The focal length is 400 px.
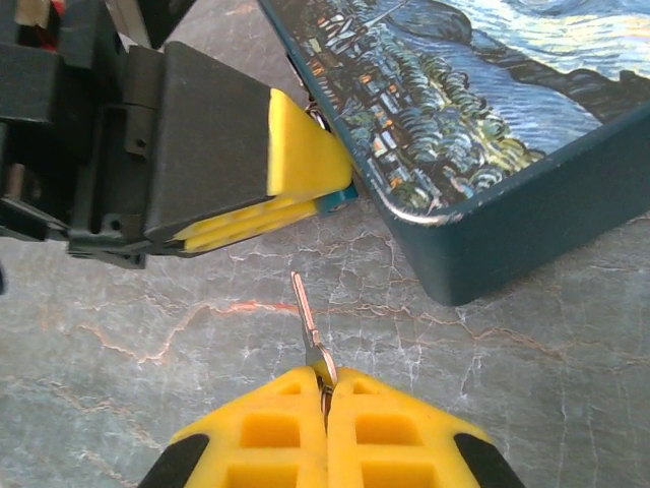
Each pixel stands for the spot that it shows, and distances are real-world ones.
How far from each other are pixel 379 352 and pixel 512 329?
56 millimetres

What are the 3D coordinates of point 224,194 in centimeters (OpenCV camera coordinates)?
(-3.0, -1.3, 11.6)

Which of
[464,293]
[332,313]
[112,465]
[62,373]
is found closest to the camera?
[464,293]

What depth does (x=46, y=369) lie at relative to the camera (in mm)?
285

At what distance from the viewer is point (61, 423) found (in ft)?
0.845

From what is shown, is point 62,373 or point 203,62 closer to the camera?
point 203,62

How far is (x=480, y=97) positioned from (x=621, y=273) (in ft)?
0.314

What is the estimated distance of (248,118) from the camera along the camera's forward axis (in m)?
0.122

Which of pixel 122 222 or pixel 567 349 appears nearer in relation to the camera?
pixel 122 222

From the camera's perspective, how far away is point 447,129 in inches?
3.92

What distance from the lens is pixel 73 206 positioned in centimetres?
11.6

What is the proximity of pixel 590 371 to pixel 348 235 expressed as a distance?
0.117 meters

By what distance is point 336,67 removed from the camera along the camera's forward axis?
0.122 m

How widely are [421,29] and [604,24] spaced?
4.6 cm

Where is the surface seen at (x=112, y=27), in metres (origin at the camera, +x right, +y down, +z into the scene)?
(-0.064, -0.062, 0.115)

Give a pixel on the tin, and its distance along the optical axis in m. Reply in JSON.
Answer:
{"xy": [477, 122], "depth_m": 0.098}

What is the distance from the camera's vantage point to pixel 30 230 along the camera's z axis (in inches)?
4.23

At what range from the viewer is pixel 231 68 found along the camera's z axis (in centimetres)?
12.4

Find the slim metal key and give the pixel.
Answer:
(307, 320)
